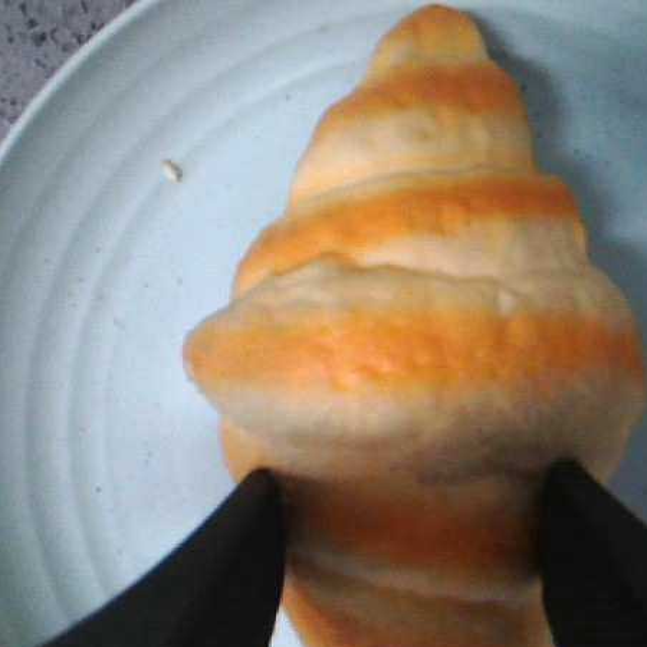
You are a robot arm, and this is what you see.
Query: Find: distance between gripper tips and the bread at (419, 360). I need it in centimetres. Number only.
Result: 3.1
